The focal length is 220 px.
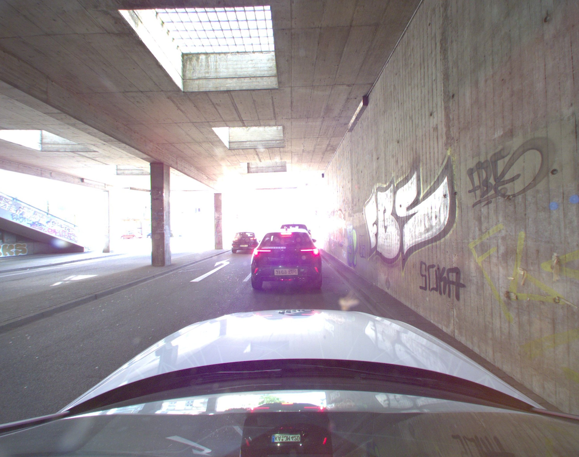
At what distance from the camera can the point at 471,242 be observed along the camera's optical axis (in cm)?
249

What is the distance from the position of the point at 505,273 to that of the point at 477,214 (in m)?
0.66

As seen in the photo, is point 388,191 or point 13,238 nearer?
point 388,191

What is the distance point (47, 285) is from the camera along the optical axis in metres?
6.24

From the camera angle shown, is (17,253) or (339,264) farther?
(17,253)

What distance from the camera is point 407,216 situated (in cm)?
385

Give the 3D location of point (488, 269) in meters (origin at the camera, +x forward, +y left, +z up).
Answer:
(2.27, -2.04, -0.43)

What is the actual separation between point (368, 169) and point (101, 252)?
1873 cm

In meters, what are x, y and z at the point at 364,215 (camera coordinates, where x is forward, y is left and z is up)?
(6.13, -2.01, 0.32)

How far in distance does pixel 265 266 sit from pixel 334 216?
6.01m

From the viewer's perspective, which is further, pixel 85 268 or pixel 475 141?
pixel 85 268

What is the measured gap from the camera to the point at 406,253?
3.87 meters

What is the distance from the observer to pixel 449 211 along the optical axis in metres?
2.81

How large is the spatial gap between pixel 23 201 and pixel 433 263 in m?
19.5

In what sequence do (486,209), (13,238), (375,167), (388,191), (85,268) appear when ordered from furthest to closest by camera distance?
(13,238), (85,268), (375,167), (388,191), (486,209)

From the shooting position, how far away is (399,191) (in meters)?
4.10

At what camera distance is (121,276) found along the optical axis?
22.0 feet

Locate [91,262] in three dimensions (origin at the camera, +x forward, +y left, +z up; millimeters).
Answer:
(11510, 10765, -1837)

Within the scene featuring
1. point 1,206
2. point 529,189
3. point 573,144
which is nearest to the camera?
point 573,144

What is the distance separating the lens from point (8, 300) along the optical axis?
449 centimetres

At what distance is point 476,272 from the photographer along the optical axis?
241cm

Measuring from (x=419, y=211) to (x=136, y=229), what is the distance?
58.4 metres

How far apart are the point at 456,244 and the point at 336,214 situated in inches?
287
